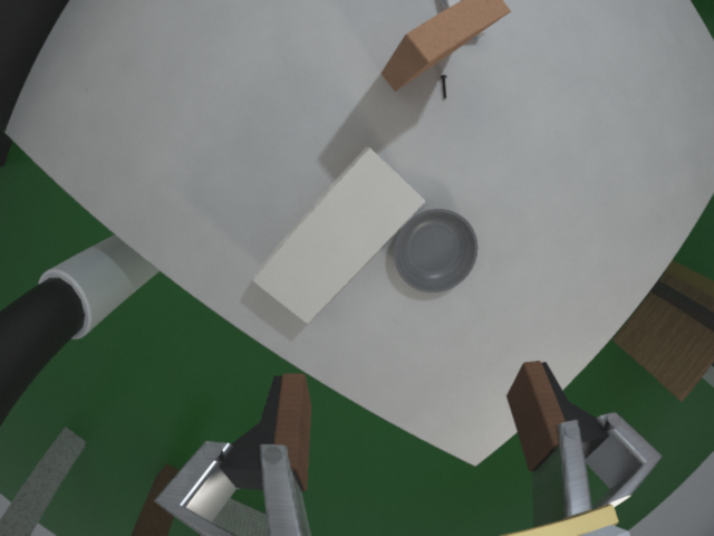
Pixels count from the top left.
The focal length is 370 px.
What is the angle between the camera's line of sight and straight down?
20°
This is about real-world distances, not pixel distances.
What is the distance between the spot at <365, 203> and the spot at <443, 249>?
10.2 cm
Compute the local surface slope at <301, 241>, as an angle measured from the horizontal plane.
0°
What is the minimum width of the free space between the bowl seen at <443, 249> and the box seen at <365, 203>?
0.8 cm
